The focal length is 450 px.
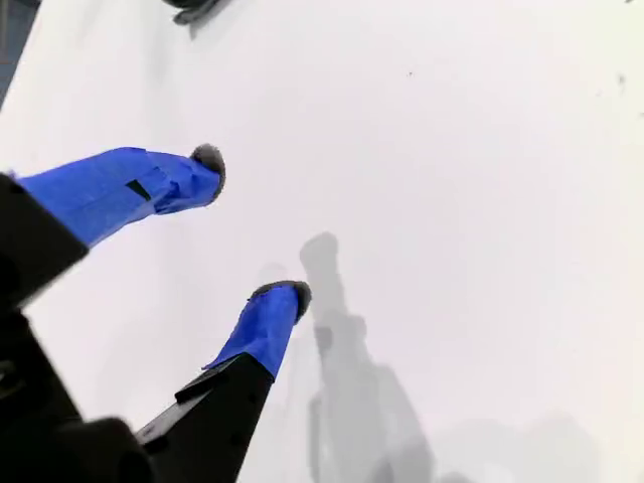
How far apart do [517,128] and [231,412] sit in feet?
0.350

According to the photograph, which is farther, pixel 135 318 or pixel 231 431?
pixel 135 318

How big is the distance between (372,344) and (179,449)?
0.089 meters

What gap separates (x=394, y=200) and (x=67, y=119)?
339mm

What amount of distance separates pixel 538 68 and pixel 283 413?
0.150 meters

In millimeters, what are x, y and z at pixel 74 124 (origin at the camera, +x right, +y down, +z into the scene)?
(-203, -94, 369)

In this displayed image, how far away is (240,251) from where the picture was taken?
0.212 metres

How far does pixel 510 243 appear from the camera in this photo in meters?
0.129

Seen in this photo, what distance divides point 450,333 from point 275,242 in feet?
0.288

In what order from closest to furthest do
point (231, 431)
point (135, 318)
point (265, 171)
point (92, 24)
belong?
point (231, 431)
point (265, 171)
point (135, 318)
point (92, 24)

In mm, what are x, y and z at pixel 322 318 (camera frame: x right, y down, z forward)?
(-1, 30, 174)

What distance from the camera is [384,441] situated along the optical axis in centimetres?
14.9

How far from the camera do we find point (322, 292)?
0.576 feet

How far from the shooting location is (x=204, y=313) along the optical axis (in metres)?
0.225

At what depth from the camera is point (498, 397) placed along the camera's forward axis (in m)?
0.126

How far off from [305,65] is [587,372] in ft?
0.507

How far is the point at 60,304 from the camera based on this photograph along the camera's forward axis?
362mm

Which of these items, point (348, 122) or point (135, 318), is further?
point (135, 318)

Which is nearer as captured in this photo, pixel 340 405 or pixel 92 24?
pixel 340 405

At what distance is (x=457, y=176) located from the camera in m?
0.142

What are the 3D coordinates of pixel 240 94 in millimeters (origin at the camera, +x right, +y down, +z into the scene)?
(-42, -73, 228)

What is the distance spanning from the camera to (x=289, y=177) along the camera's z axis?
0.195 m

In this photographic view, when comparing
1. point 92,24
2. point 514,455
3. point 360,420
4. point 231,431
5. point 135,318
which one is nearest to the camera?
point 231,431
